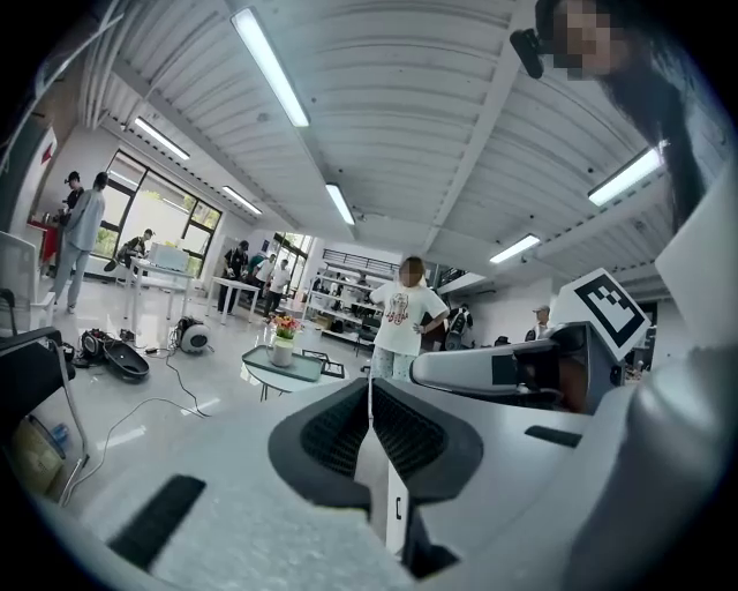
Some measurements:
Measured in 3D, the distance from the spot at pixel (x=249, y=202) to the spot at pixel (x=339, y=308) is 335 centimeters.
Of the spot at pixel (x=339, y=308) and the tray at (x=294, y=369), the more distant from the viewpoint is the spot at pixel (x=339, y=308).
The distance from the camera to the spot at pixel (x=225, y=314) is 257 centimeters.
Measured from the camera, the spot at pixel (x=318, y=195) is 316 centimeters away.
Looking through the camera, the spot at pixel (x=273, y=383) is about 53 centimeters away.
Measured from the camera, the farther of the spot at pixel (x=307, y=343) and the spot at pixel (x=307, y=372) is the spot at pixel (x=307, y=343).
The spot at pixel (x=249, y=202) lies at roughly 324 centimeters from the camera.
